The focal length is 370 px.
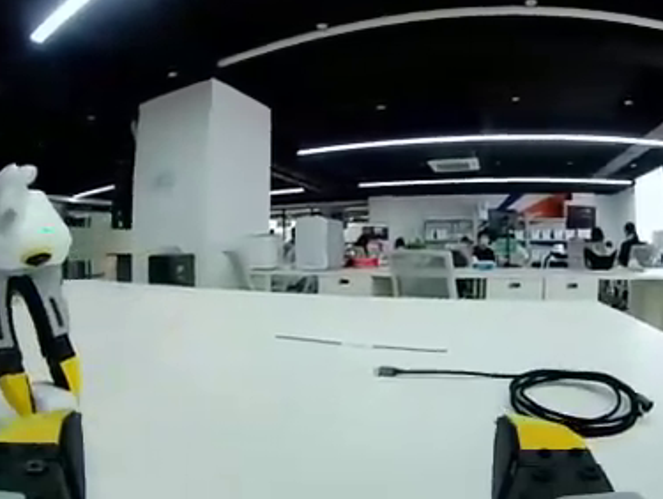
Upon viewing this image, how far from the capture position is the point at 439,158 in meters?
5.30

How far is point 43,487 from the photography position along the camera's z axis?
0.174ft

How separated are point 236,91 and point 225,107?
0.938 ft

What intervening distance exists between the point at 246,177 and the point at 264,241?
1.00 meters

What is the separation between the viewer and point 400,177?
5.57 m

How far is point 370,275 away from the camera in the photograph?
8.614 ft

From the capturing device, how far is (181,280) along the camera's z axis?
2987 millimetres

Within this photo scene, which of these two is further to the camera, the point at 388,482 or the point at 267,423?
the point at 267,423

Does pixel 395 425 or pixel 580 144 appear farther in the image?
pixel 580 144

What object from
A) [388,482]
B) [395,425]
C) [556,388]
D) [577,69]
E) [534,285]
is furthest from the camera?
[577,69]

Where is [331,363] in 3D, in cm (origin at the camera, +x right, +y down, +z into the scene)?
(0.2, 15.3, 48.9)

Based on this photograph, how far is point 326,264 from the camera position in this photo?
277.9 centimetres

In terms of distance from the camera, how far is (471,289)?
2429mm

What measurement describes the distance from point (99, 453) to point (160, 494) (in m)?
0.07

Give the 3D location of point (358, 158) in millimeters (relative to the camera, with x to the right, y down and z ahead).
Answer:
(399, -1313, 5299)

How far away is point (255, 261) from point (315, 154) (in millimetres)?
2768

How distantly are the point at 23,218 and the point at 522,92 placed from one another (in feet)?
14.84

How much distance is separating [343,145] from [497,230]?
2727 mm

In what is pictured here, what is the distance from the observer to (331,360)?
1.649ft

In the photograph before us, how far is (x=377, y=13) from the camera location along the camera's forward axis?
252.2 cm

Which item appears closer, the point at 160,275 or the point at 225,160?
the point at 160,275

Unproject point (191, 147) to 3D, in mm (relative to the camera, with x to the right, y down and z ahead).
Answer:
(-1284, -964, 3230)

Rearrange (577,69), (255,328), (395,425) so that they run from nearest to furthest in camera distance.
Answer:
1. (395,425)
2. (255,328)
3. (577,69)
